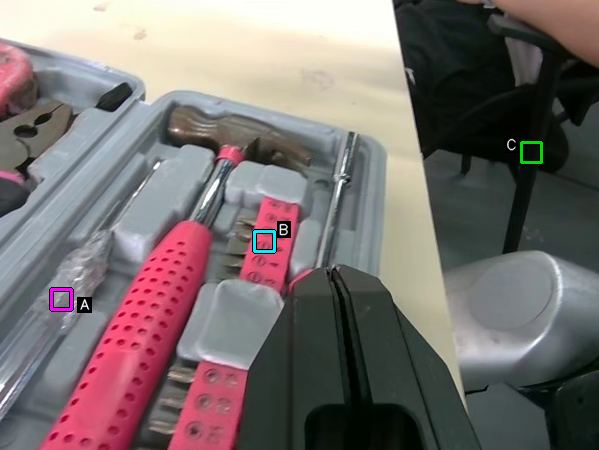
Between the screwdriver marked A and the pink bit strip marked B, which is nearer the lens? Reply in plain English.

The screwdriver is closer.

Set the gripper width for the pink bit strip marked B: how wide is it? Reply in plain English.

I'd put it at 1.7 centimetres.

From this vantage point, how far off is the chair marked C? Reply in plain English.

The chair marked C sits about 80.1 centimetres away.

